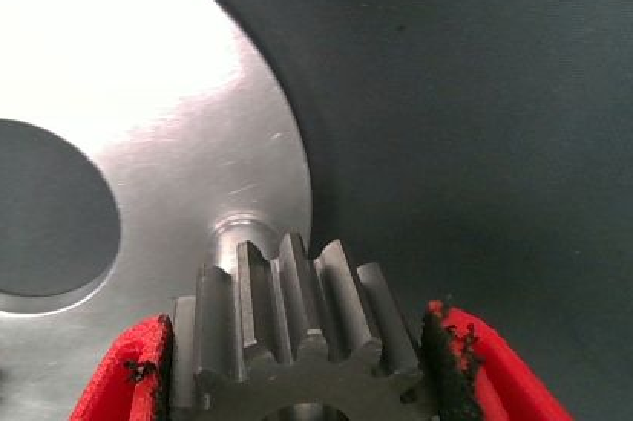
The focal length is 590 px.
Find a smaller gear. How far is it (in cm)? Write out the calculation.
Location: (301, 400)
Endpoints: (172, 389), (417, 360)
Span in the image = √((417 − 172)² + (389 − 360)²) = 247 px
Actual span ≈ 3.5 cm
Distance = focal length × actual span ÷ span in the image = 590 × 3.5 ÷ 247 = 8.4 cm
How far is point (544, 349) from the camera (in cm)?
16.5
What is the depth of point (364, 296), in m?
0.088
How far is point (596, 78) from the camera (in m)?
0.134
